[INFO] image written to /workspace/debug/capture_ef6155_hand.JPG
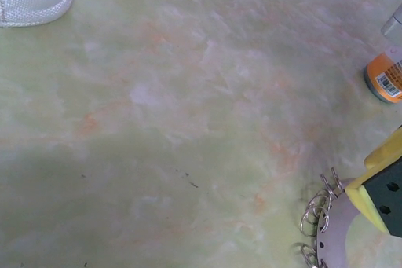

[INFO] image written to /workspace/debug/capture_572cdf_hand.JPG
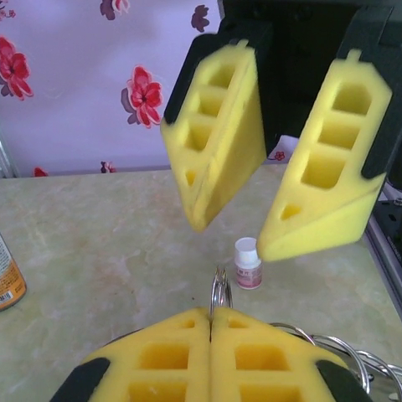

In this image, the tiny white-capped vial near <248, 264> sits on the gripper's right.
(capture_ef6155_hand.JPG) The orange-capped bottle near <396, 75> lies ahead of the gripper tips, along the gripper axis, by 0.247 m.
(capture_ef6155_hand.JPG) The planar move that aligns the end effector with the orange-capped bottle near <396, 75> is 0.191 m right and 0.006 m up.
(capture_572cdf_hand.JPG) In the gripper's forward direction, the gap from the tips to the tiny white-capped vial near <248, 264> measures 0.194 m.
